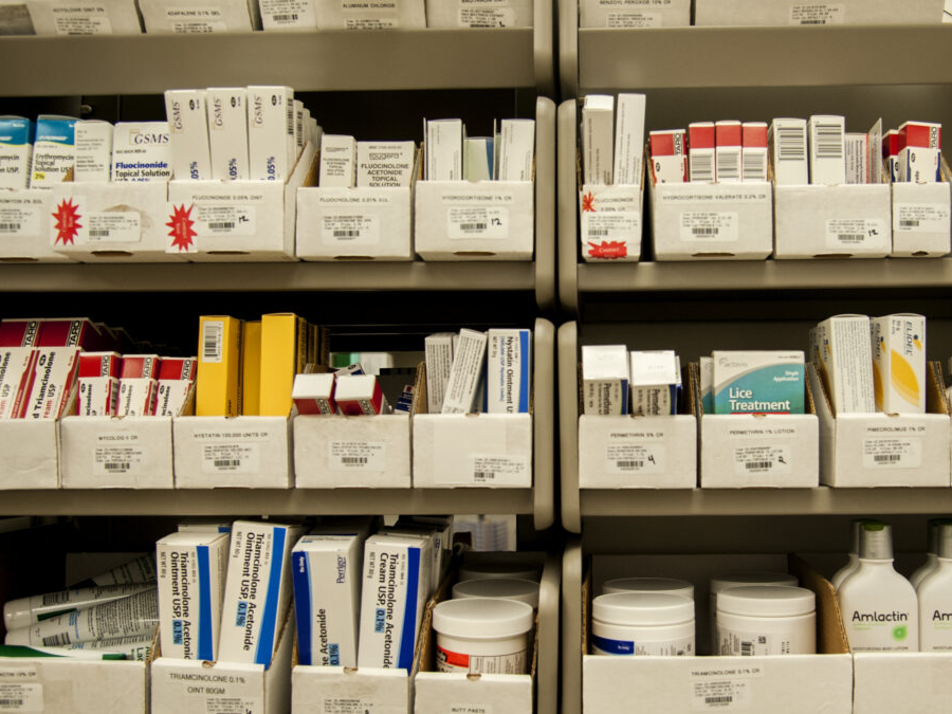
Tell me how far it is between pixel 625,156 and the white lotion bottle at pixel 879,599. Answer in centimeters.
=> 46.9 centimeters.
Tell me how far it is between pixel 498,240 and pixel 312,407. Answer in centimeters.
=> 22.5 centimeters.
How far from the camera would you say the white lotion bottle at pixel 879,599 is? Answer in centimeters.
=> 80.5 centimeters.
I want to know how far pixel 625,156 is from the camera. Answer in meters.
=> 0.823 meters.
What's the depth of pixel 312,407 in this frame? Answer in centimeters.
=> 79.5 centimeters.
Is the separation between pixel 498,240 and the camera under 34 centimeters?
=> No.
